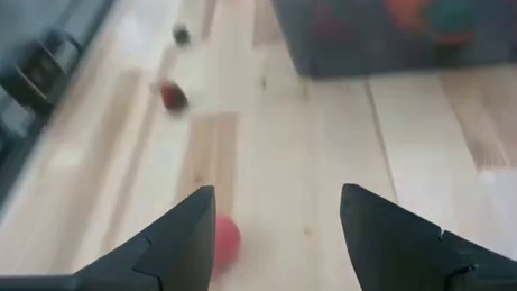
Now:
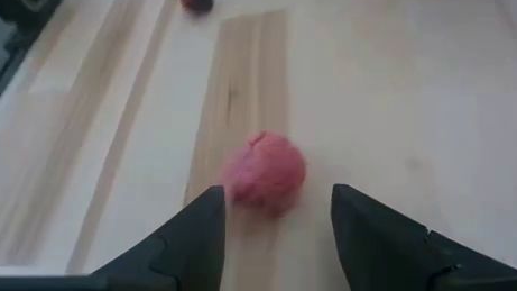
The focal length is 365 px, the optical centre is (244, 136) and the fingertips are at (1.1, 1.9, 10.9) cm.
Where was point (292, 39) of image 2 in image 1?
[240, 136]
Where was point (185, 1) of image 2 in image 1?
[165, 101]
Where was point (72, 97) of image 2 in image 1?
[81, 170]
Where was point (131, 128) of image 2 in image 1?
[127, 199]
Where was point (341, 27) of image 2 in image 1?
[275, 128]
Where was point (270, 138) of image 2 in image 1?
[219, 217]
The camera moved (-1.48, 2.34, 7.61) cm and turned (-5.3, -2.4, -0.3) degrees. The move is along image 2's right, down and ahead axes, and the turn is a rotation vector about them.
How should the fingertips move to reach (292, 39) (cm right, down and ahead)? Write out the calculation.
In image 1: (240, 136)
Lens distortion: small
Without the rotation = (240, 136) rotated by (5.3, 2.4, 0.3) degrees = (255, 102)
Parallax in y = 102 - 39 = 63 px
Pixels from centre = 102 - 136 = -34 px
Depth = (focal length · move down - pixels from centre · move ahead) / parallax = (365 · 2.34 - (-34) · 7.61) / 63 = (854.1 - (-258.74)) / 63 = 1112.84 / 63 = 17.7 cm
Right of the camera = (x - centre x) · depth / focal length = (292 - 244) · 17.7 / 365 = 2.3 cm
Down from the camera = (y - centre y) · depth / focal length = (39 - 136) · 17.7 / 365 = -4.7 cm
From the fingertips = (right, down, depth) - fingertips = (2.3, -4.7, 17.7) - (1.1, 1.9, 10.9) = (1.2, -6.6, 6.8) cm
Is that point where the fingertips would close? no
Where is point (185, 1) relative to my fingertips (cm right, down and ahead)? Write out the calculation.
In image 1: (165, 101)
Lens distortion: small
Without the rotation = (165, 101) rotated by (5.3, 2.4, 0.3) degrees = (180, 67)
Parallax in y = 67 - 1 = 66 px
Pixels from centre = 67 - 136 = -69 px
Depth = (focal length · move down - pixels from centre · move ahead) / parallax = (365 · 2.34 - (-69) · 7.61) / 66 = (854.1 - (-525.09)) / 66 = 1379.19 / 66 = 20.9 cm
Right of the camera = (x - centre x) · depth / focal length = (185 - 244) · 20.9 / 365 = -3.4 cm
Down from the camera = (y - centre y) · depth / focal length = (1 - 136) · 20.9 / 365 = -7.7 cm
From the fingertips = (right, down, depth) - fingertips = (-3.4, -7.7, 20.9) - (1.1, 1.9, 10.9) = (-4.5, -9.6, 10.0) cm
Is that point where the fingertips would close? no
